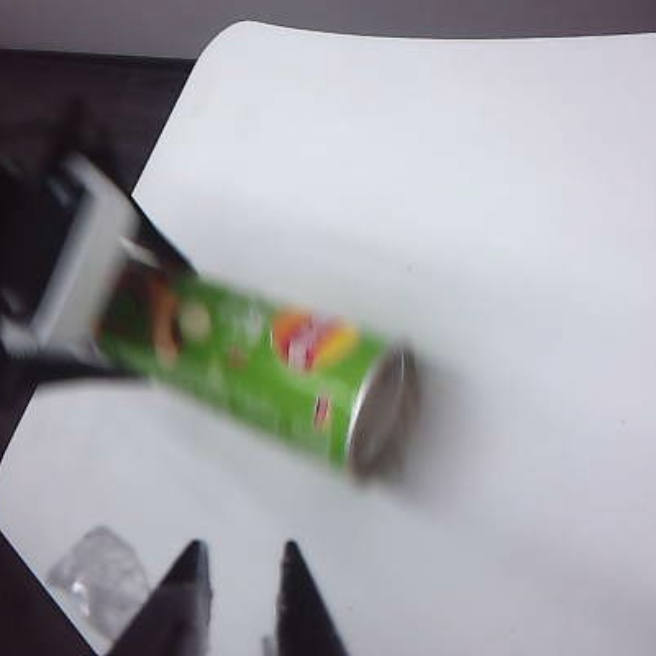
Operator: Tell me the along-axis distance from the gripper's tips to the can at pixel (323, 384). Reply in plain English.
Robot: Projected onto the approach axis, the distance from the fingertips to the can comes to 0.180 m.
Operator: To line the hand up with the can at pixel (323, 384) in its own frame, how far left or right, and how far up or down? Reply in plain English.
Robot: Aligning the claw with the can at pixel (323, 384) in gripper coordinates takes 0.011 m to the right and 0.128 m down.
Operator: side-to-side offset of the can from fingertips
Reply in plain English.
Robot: Taken left-right from the claw, the can is located 0.011 m to the right.
